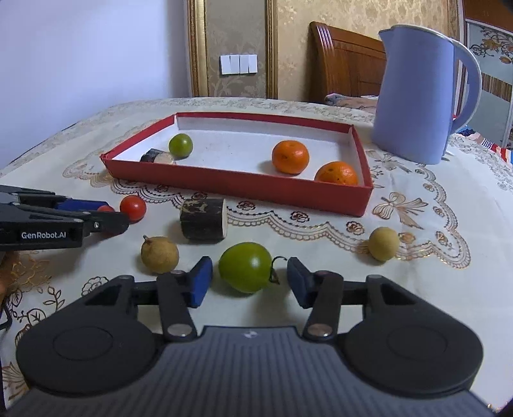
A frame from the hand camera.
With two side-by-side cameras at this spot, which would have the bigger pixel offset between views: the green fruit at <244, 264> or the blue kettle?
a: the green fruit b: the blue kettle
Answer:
a
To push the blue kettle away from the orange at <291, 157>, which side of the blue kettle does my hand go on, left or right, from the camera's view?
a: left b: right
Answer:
a
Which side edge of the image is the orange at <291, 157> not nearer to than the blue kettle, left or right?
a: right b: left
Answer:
a
